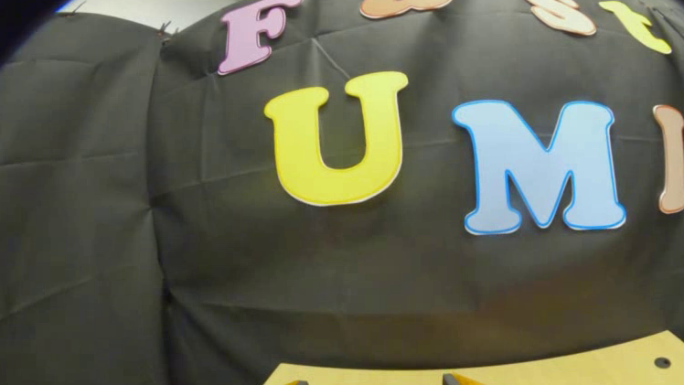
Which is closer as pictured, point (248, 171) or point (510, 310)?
point (510, 310)

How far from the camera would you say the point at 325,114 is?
75.2 centimetres

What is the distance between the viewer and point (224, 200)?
0.81 metres

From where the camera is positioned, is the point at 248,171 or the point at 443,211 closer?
the point at 443,211

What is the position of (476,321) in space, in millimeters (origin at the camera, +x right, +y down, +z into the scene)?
(321, 337, 575)

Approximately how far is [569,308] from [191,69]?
1493mm

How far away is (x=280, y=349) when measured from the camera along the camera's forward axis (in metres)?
0.71

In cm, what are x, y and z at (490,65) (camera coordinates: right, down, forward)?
(35.2, -38.8, 60.9)

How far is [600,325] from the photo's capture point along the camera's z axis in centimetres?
46.6

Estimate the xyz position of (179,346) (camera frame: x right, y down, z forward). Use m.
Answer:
(-0.608, 0.576, 0.794)

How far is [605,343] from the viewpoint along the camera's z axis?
0.45 meters

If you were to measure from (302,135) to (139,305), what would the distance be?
0.79 m

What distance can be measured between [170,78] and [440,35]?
3.182ft

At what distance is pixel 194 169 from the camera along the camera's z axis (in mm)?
852

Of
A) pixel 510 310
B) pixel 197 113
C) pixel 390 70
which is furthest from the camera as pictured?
pixel 197 113

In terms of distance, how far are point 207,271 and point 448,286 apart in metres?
0.69

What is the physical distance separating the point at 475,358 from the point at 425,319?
19.3 cm

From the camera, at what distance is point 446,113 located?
65.0 centimetres

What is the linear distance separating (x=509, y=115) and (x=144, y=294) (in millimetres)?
1214

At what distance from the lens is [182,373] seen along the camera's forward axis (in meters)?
0.75

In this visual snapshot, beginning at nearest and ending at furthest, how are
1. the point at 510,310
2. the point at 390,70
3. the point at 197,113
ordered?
the point at 510,310 < the point at 390,70 < the point at 197,113

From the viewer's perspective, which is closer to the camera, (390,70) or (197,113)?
(390,70)

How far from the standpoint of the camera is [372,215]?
67.4 centimetres
